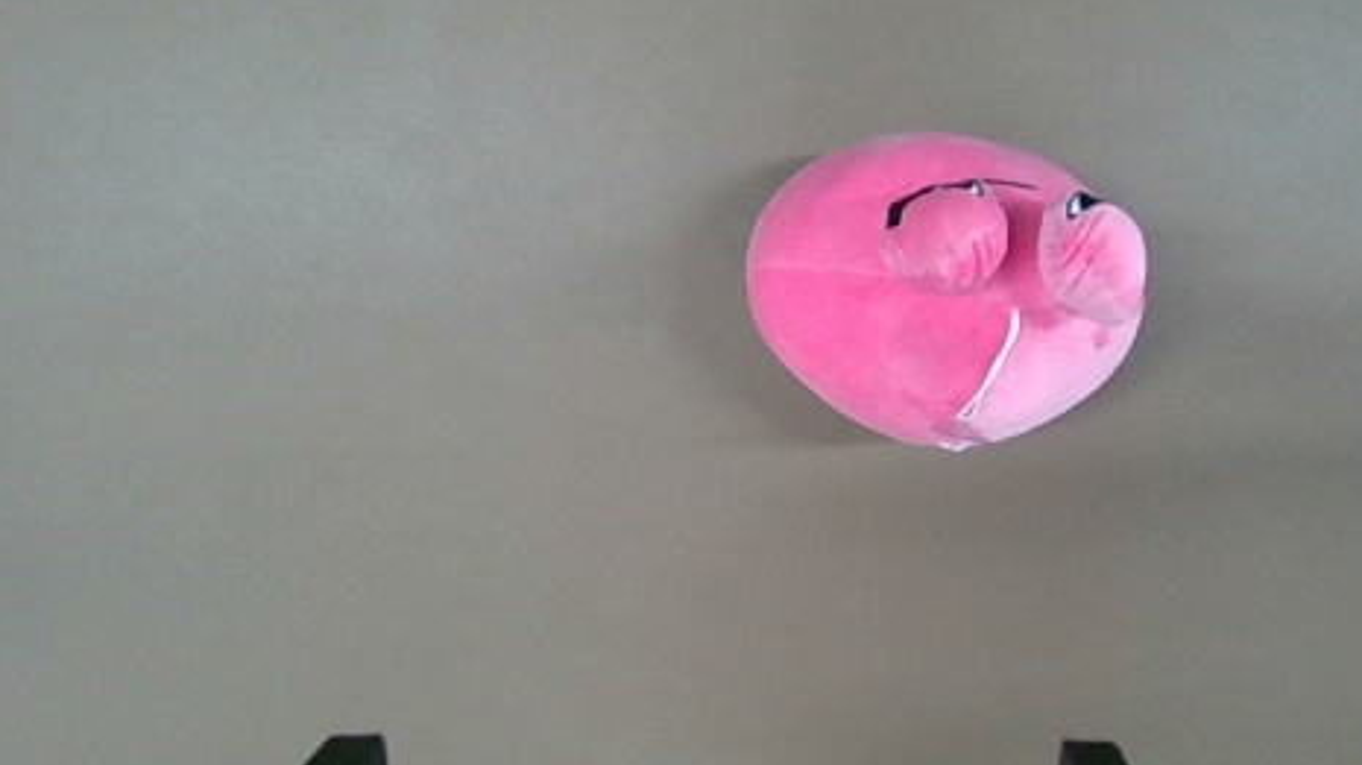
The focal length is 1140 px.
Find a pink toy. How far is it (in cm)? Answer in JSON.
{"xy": [944, 279], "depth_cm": 44.1}
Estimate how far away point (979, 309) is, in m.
0.485
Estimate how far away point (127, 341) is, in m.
0.611
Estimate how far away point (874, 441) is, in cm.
64.1
